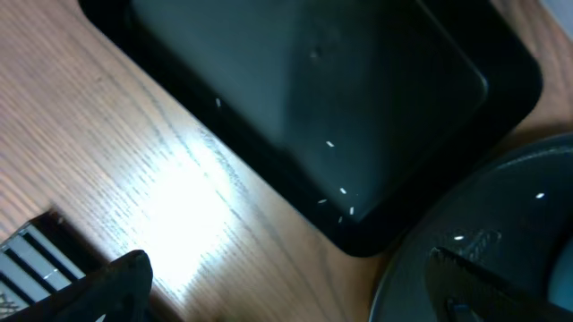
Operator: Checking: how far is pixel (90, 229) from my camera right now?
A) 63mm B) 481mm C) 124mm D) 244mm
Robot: D
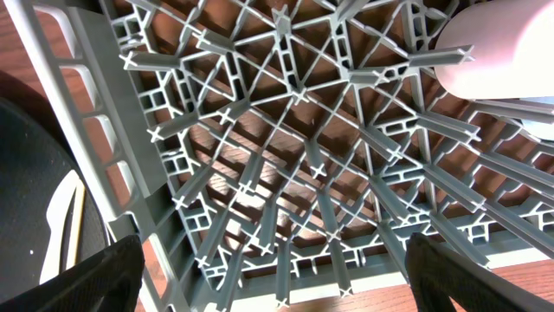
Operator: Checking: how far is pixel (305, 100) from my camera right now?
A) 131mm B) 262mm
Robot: B
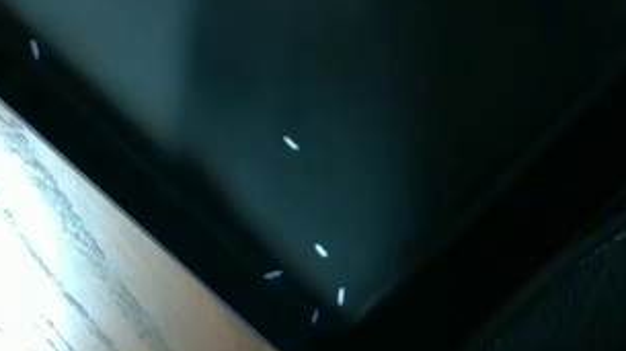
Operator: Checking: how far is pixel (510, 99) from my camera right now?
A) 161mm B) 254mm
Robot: B
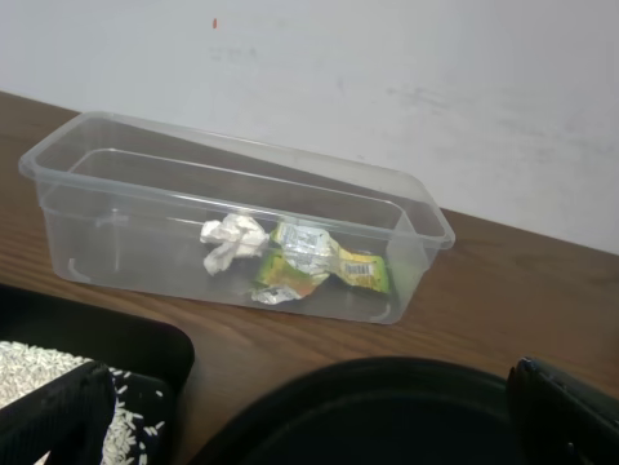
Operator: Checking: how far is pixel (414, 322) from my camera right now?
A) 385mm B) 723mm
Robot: A
